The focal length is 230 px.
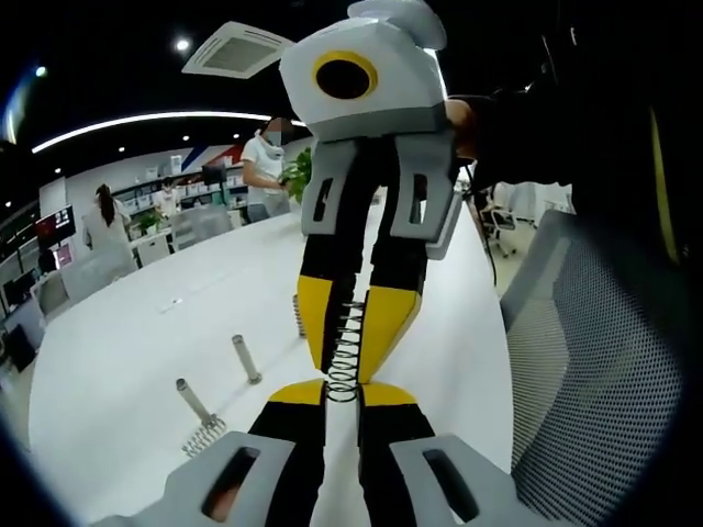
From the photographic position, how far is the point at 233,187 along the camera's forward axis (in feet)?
16.838

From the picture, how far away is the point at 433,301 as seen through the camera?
0.335 metres

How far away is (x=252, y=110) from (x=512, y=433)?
5585 millimetres

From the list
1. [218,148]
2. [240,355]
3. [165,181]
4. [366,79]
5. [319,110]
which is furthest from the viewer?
[218,148]

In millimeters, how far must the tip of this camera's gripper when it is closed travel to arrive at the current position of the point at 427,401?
107

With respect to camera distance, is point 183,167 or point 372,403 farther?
point 183,167

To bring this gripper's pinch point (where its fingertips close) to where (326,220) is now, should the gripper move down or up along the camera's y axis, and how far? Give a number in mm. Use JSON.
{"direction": "up", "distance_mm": 86}

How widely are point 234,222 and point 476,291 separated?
2.962m

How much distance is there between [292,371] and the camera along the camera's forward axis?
228mm

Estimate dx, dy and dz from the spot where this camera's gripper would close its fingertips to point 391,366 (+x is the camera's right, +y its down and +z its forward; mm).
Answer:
(43, 37, 109)

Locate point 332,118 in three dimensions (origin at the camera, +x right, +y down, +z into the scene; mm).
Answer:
(-7, -78, 98)

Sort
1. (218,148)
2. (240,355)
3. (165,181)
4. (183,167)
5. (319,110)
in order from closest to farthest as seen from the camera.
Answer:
(319,110)
(240,355)
(165,181)
(183,167)
(218,148)

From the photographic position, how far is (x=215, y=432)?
14.9 cm

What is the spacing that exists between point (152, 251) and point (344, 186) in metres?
2.998

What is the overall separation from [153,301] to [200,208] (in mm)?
2425

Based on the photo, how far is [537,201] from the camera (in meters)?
3.334

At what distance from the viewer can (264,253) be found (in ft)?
2.185

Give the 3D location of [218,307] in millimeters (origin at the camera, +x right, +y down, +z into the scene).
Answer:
(-231, 62, 370)

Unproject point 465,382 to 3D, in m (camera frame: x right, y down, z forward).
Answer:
(0.115, 0.106, 0.187)

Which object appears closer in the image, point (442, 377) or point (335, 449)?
point (335, 449)

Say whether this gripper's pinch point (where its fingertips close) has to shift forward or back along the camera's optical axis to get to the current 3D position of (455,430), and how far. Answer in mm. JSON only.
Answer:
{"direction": "forward", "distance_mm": 26}

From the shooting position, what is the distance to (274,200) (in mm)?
1490

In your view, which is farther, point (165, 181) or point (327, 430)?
point (165, 181)

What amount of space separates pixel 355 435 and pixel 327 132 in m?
0.213

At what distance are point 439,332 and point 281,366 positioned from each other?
7.54 inches

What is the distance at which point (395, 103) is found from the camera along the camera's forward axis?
8.2 cm

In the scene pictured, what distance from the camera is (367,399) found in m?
0.086
